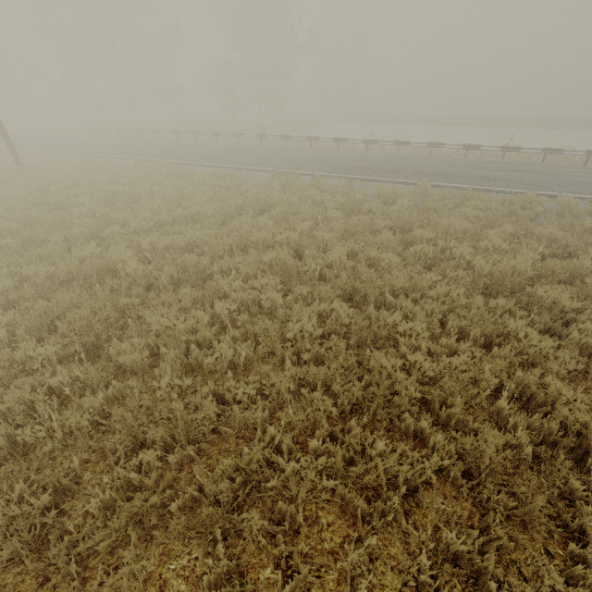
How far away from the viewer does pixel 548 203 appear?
11.0 m

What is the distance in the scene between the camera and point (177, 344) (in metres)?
4.89

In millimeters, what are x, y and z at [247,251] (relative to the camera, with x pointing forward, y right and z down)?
(8086, -1327, -1226)

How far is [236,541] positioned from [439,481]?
88.6 inches

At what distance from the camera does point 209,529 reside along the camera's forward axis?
267 cm

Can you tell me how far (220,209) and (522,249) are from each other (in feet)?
27.2

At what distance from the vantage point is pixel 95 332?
4965 mm

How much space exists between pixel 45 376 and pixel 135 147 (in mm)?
21599

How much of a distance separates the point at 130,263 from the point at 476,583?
6.95 metres

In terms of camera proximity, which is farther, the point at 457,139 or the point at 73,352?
the point at 457,139

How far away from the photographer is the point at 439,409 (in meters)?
4.07

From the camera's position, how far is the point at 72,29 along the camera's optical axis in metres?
29.2

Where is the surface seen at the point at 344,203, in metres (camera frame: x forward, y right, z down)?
(9.80, 1.61, -3.08)

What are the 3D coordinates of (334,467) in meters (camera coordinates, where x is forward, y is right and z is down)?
(3.17, 0.41, 1.84)

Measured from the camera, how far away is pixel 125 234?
28.3ft

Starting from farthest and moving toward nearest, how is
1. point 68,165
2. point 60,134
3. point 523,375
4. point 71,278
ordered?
1. point 60,134
2. point 68,165
3. point 71,278
4. point 523,375

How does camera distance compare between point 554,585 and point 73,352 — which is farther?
point 73,352

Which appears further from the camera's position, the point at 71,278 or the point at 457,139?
the point at 457,139

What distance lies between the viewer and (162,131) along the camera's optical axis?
24.9 metres

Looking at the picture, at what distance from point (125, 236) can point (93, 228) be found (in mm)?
1341

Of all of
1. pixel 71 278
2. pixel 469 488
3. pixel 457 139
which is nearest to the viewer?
pixel 469 488

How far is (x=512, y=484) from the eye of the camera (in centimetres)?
305
